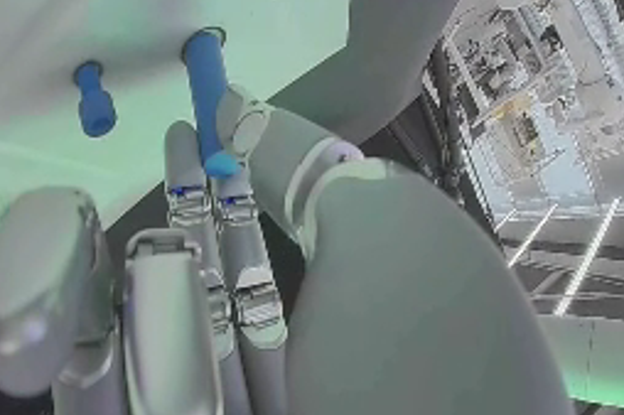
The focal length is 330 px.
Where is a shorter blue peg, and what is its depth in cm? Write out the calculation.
Position in the image: (94, 96)
Edge pixels: (87, 63), (101, 135)
Size in pixels = sqrt((101 - 87)^2 + (135 - 63)^2) = 73 px
Real size ≈ 2.3 cm
Distance from the camera = focal length * real size / size in pixels = 330 * 2.3 / 73 = 10.4 cm
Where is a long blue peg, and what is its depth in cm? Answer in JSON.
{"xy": [205, 84], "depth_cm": 12.4}
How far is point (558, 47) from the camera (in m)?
2.51
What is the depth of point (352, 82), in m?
0.32
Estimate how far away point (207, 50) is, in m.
0.12
